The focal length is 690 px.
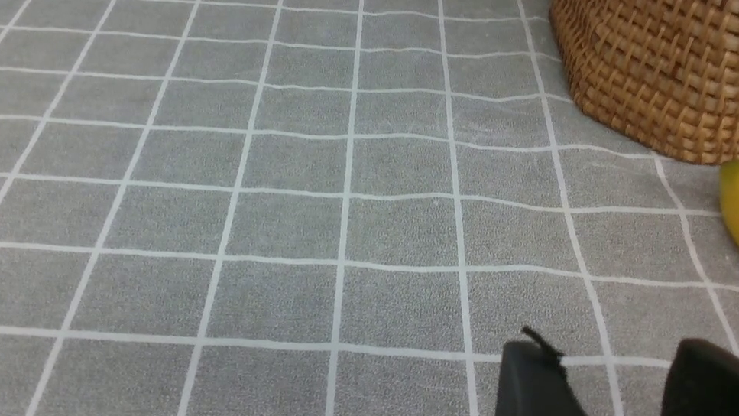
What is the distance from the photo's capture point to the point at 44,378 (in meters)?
0.23

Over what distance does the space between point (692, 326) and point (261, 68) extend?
0.793 ft

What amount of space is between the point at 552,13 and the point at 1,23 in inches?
12.64

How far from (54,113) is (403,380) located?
0.729 ft

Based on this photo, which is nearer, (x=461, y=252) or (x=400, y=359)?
(x=400, y=359)

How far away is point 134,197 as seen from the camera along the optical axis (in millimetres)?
295

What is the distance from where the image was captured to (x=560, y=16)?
391mm

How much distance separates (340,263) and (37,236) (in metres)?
0.12

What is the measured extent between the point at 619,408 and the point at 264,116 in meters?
0.21

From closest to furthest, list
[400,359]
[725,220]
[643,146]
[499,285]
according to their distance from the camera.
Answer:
[400,359]
[499,285]
[725,220]
[643,146]

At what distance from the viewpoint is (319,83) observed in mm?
362

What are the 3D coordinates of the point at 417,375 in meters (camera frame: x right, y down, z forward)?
(0.016, 0.057, 0.234)

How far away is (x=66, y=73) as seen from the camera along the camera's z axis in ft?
1.19

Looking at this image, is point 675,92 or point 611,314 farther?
point 675,92

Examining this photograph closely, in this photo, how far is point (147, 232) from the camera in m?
0.28

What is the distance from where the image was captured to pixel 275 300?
0.26 meters

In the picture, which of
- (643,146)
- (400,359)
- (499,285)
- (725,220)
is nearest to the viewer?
(400,359)

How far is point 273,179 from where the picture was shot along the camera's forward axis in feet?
1.01

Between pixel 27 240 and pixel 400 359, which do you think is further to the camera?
pixel 27 240

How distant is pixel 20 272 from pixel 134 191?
0.190 feet

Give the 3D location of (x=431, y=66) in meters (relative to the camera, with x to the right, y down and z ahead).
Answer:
(0.034, -0.077, 0.378)

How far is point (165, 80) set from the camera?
0.36 metres

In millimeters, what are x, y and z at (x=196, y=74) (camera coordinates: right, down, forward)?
(-92, -71, 365)
